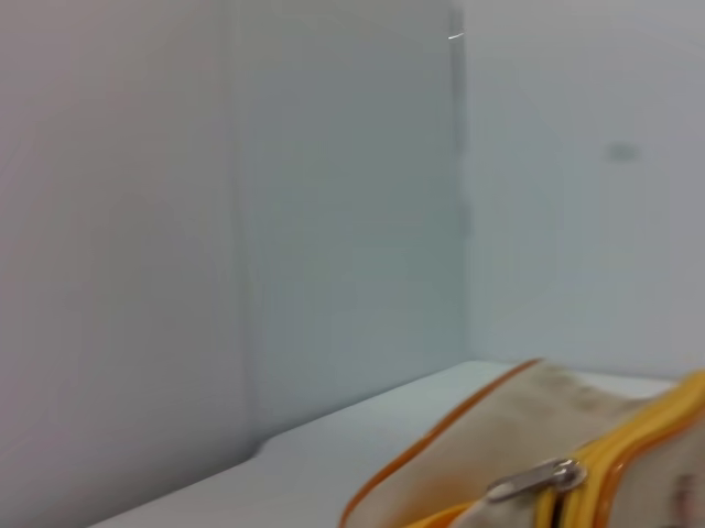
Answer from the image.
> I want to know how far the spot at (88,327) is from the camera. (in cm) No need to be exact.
46
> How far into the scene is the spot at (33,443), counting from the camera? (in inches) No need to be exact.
17
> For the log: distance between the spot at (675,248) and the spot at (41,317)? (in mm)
607
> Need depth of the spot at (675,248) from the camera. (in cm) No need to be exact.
71
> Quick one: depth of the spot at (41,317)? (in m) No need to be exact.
0.44
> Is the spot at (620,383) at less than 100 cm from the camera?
yep
